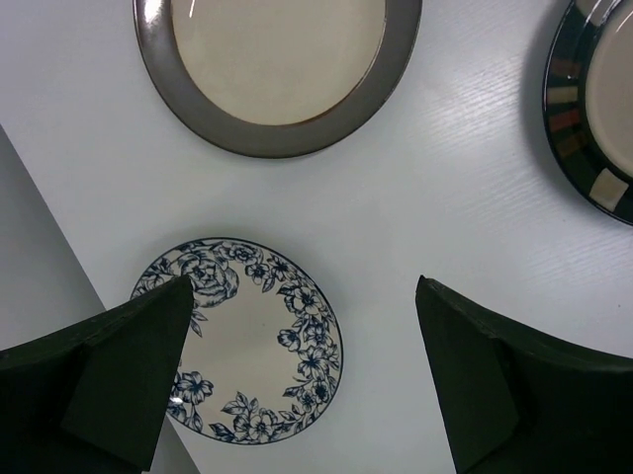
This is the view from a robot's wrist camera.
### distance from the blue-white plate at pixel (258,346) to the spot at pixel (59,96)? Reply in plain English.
Roughly 30.5 cm.

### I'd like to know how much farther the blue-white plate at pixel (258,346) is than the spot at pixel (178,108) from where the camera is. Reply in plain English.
By about 5.7 cm.

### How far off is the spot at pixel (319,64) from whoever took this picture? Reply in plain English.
It's roughly 31.9 cm from the lens.

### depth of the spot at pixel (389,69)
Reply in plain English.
Its depth is about 28.8 cm.

